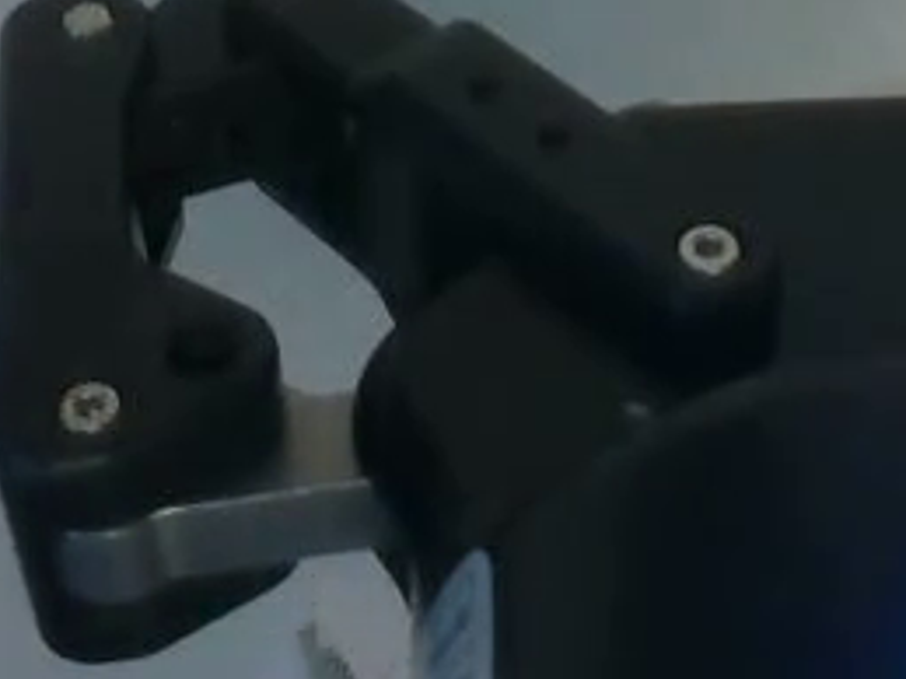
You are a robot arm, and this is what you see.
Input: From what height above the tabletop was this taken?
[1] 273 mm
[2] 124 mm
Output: [1] 273 mm
